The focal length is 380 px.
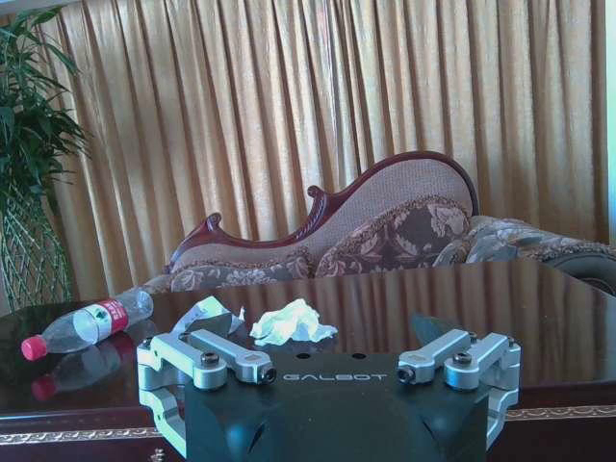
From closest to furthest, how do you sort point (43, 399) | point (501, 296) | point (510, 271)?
point (43, 399) → point (501, 296) → point (510, 271)

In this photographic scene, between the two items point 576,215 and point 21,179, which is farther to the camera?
point 576,215

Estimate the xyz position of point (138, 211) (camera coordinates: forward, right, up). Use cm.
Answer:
(267.6, -117.9, 15.5)

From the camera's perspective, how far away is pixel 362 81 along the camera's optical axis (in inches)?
94.83

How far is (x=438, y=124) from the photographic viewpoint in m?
2.414

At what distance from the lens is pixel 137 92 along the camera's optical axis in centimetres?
253.4

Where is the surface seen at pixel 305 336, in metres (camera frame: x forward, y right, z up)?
(0.524, 0.003, -0.144)

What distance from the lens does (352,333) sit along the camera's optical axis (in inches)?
21.04

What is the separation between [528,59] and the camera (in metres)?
2.280

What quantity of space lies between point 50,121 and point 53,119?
33mm

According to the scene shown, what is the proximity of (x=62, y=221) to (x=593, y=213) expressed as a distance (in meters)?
3.581

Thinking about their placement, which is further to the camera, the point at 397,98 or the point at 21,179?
the point at 397,98

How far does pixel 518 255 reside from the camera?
107.7 cm

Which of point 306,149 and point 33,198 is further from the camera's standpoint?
point 306,149

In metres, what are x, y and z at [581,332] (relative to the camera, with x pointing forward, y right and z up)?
(0.461, 0.344, -0.123)

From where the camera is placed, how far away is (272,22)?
238.4 centimetres

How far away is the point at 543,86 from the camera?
2309 mm

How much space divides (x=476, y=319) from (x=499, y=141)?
2.205 metres

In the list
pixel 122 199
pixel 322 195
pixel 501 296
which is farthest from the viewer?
pixel 122 199

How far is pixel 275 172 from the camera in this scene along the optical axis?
2.532 m

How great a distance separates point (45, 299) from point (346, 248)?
1.684 m

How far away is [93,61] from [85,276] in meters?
1.517

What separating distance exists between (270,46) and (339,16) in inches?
18.32
